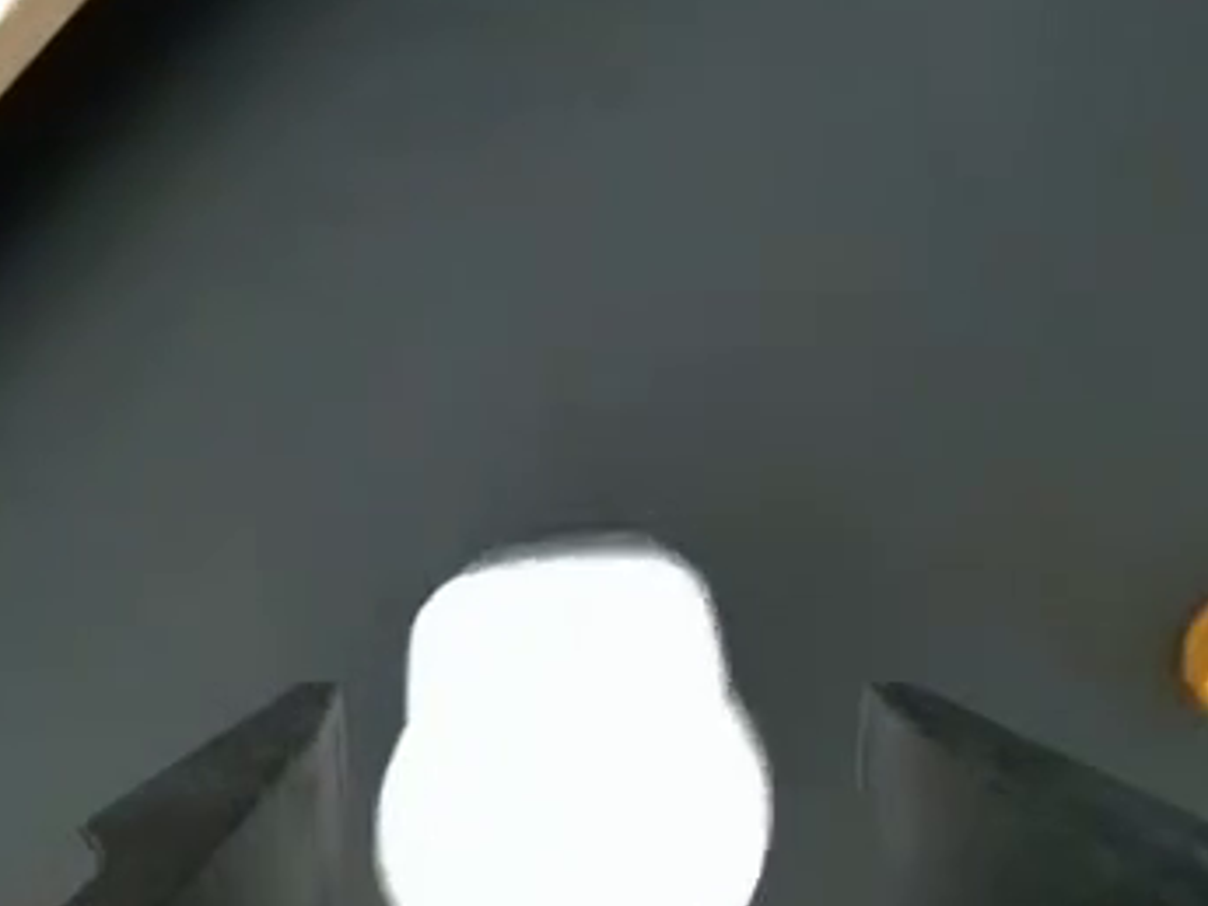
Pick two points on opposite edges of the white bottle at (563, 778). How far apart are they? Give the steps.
Physical span ≈ 4.1 cm
Endpoints: (398, 747), (773, 819)
Span in pixels = √((773 - 398)² + (819 - 747)²) = 382 px
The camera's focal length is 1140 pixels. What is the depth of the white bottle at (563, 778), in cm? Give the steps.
Depth = focal length · physical span / span in pixels = 1140 · 4.1 / 382 = 12.2 cm
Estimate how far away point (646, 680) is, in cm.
12.6
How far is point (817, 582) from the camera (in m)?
0.20
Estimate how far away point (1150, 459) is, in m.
0.19
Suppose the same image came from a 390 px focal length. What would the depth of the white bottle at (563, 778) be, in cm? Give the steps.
Depth = focal length · physical span / span in pixels = 390 · 4.1 / 382 = 4.2 cm
